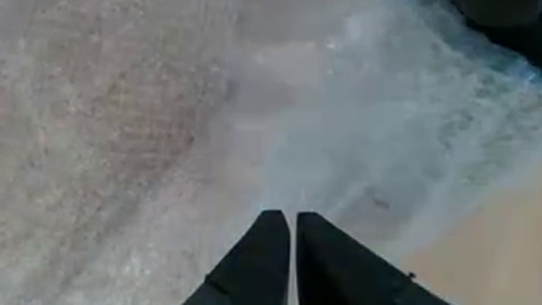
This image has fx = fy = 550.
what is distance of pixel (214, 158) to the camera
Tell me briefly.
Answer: Approximately 288 millimetres.
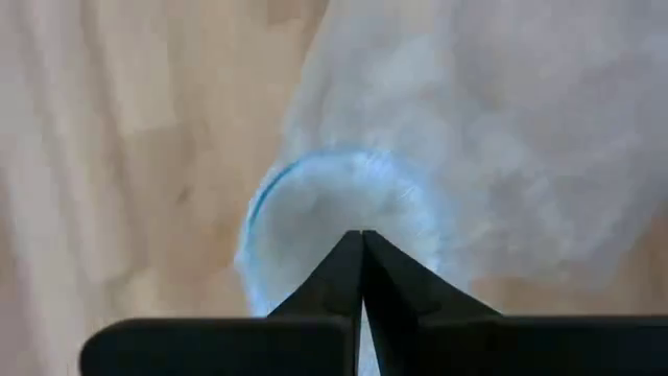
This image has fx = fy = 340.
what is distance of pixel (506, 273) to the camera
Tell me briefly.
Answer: Approximately 254 millimetres.
